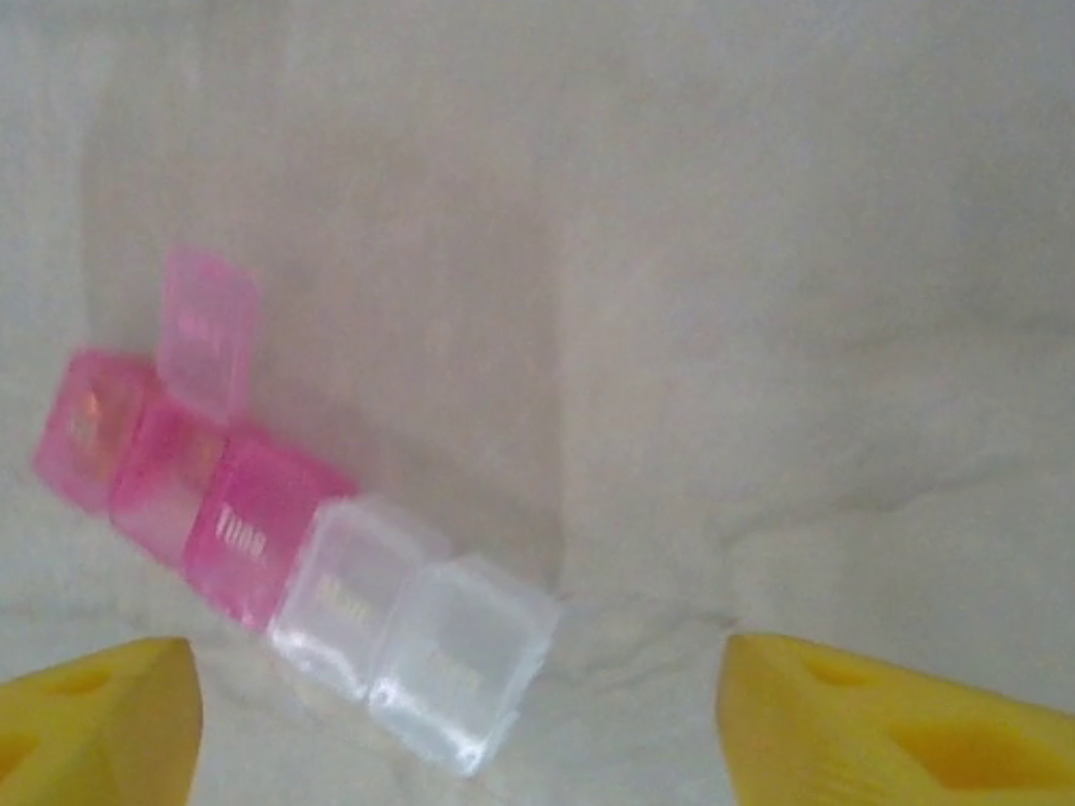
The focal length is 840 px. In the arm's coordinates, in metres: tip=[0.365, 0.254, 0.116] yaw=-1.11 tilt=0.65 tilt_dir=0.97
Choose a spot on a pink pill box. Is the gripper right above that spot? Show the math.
Pink pill box: at (268, 490)
Going straight down, the gripper lands at: (616, 561)
Offset right in the picture ≈ -0.077 m
Offset up in the picture ≈ 0.016 m
Picture right, in the arm's axes = (cos(yaw), sin(yaw)) = (cos(-1.11), sin(-1.11)) = (0.445, -0.896)
Picture up, in the arm's axes = (-sin(yaw), cos(yaw)) = (0.896, 0.445)
Move = offset right · picture right + offset up · picture up = -0.077 · (0.445, -0.896) + 0.016 · (0.896, 0.445) = (-0.020, 0.076) m
New position = tip + move = (0.365, 0.254) + (-0.020, 0.076) = (0.345, 0.330) m
Distance to move = √((-0.020)² + 0.076²) = 0.079 m
Lined up (within 0.02 m)? 0.079 ≥ 0.02, so no
